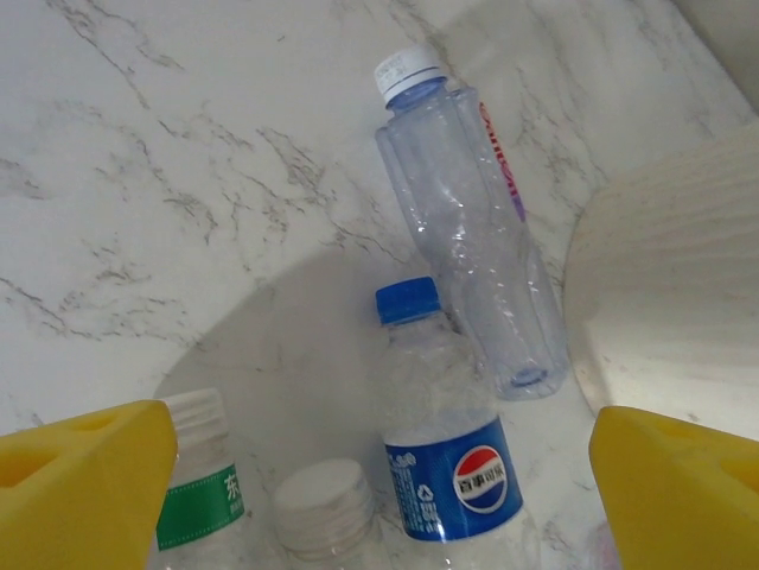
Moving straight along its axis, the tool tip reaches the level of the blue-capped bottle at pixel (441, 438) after three inches.
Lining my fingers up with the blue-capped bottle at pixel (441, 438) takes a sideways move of one inch to the right.
